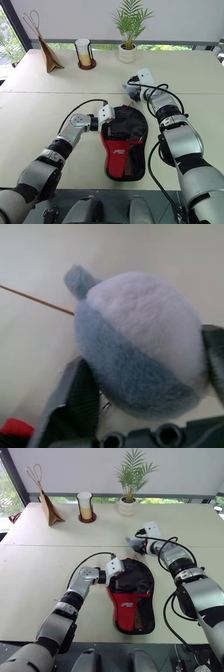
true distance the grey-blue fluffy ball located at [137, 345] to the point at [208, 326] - 3.7 centimeters
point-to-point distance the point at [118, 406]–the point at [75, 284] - 5.9 centimeters
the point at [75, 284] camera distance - 8.8 centimeters
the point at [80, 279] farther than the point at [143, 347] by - 2.0 centimeters
